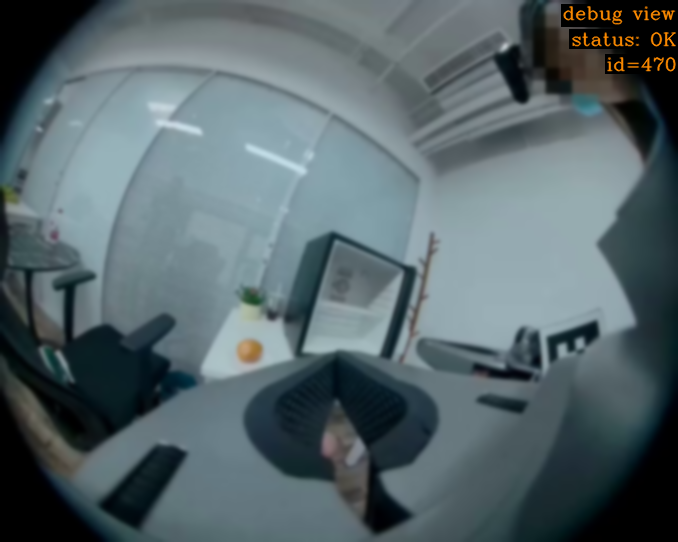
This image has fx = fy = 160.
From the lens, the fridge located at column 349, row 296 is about 83.5 centimetres away.
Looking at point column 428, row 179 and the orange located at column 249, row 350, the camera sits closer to the orange located at column 249, row 350.
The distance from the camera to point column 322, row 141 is 100.1 centimetres.
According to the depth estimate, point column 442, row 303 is 112.2 centimetres from the camera.
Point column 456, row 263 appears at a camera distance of 112.5 centimetres.
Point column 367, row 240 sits 122.0 centimetres from the camera.
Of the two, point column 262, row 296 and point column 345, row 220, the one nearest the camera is point column 262, row 296.
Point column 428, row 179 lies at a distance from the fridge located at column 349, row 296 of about 166.1 centimetres.
